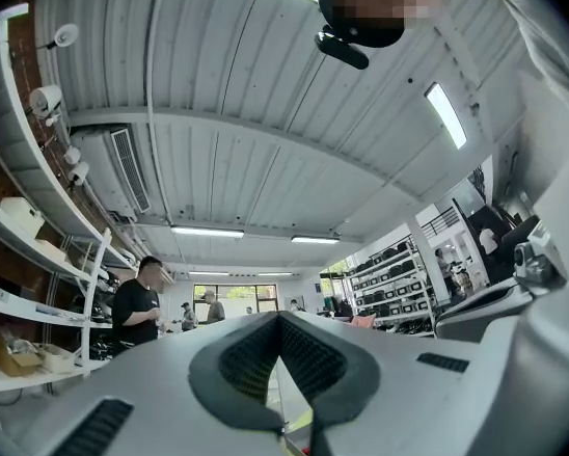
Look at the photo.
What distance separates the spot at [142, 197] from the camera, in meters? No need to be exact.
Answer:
1.6 meters
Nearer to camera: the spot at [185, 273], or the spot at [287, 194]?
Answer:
The spot at [287, 194]
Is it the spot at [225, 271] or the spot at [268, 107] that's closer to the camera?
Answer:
The spot at [268, 107]
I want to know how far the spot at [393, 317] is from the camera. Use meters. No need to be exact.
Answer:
2.7 meters
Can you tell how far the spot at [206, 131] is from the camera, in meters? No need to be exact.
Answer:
1.4 meters
